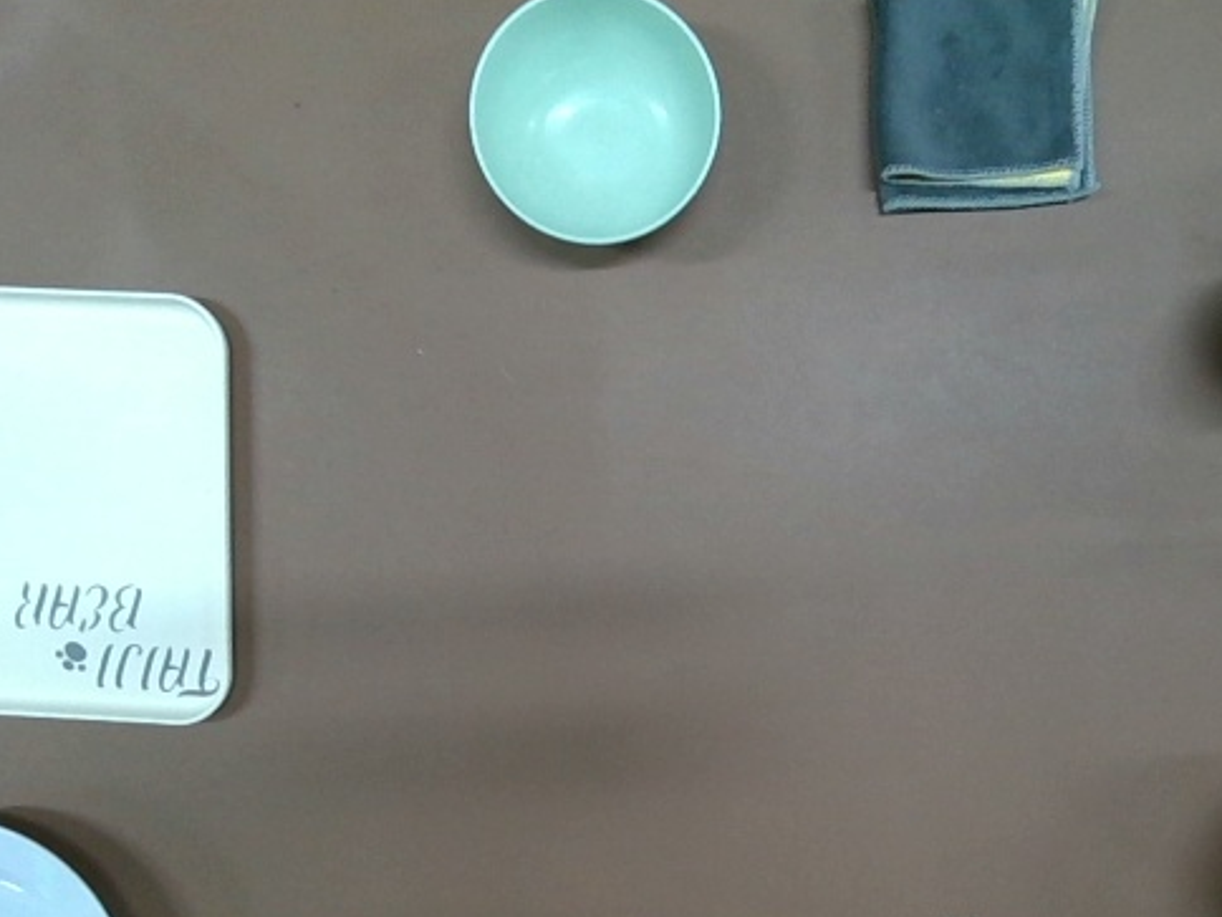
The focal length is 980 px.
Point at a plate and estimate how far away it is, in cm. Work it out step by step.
Location: (64, 415)
Edges: (65, 291), (65, 716)
Size in the image = 716 - 291 = 425 px
Physical size ≈ 26.6 cm
Distance = focal length · physical size / size in the image = 980 · 26.6 / 425 = 61.3 cm
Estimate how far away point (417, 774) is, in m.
0.62
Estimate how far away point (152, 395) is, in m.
0.60
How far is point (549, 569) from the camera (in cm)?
60.3
